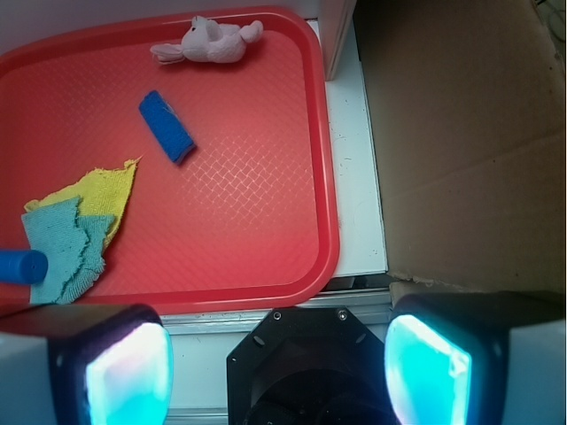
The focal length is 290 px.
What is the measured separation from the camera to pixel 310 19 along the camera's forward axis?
0.973 ft

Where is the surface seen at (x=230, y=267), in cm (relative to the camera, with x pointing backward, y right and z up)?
(-28.0, -3.7, -4.9)

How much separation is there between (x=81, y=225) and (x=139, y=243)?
0.182ft

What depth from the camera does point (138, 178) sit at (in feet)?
0.946

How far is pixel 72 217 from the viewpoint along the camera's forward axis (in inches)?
10.41

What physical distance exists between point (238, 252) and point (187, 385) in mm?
137

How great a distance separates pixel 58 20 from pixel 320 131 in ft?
0.966

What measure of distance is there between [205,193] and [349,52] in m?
0.206

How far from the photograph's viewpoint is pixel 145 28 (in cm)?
28.9

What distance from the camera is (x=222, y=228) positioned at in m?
0.283

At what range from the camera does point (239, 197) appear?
11.21 inches

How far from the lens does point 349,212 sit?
0.926ft

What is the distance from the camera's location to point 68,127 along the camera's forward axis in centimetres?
29.5

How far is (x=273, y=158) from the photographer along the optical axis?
287 millimetres

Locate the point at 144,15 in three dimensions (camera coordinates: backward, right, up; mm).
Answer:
(-288, -130, 210)

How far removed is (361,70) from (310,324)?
254 millimetres

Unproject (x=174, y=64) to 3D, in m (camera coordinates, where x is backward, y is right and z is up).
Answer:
(-0.297, -0.099, 0.159)

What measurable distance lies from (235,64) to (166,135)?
10.4cm
